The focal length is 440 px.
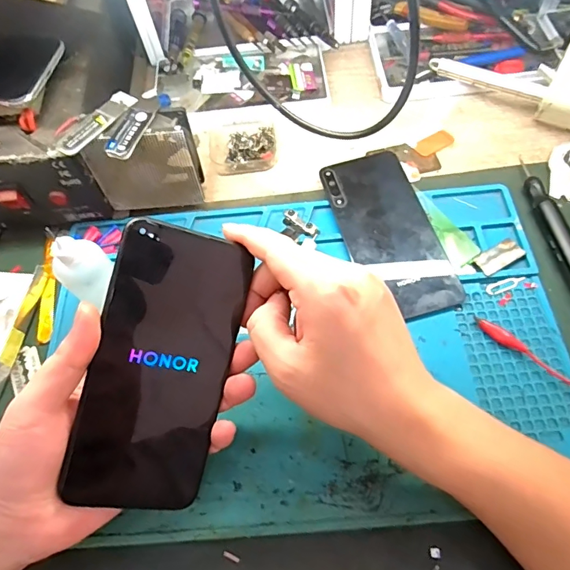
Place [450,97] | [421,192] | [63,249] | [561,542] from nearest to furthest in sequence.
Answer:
1. [561,542]
2. [63,249]
3. [421,192]
4. [450,97]

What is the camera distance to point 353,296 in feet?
0.72

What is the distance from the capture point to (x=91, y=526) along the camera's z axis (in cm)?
25.0

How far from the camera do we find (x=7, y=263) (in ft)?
1.29

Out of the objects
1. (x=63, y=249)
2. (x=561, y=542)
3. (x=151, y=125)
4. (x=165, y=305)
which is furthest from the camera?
(x=165, y=305)

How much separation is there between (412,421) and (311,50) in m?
0.42

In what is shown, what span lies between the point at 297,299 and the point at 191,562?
0.18m

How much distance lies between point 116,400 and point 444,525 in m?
0.34

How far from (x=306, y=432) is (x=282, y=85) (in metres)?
0.34

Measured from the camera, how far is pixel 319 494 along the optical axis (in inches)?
11.17

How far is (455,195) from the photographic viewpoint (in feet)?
1.25

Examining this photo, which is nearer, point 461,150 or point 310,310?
point 310,310

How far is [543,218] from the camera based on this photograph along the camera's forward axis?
0.36 meters

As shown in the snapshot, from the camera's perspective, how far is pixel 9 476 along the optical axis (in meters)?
0.22

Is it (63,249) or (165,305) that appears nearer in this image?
(63,249)

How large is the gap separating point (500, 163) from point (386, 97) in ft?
0.43

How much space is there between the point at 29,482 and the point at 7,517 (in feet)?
0.07

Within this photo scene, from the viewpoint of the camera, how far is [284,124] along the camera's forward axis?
0.43m

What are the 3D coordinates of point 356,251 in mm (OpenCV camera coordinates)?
(58, -27, 358)

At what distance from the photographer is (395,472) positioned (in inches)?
11.30

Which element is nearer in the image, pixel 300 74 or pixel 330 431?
pixel 330 431

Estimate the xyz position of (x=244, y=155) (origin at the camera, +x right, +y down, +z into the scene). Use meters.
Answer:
(-0.037, -0.120, 0.408)

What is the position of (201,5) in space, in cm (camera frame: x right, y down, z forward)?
(-9.7, -32.3, 51.2)
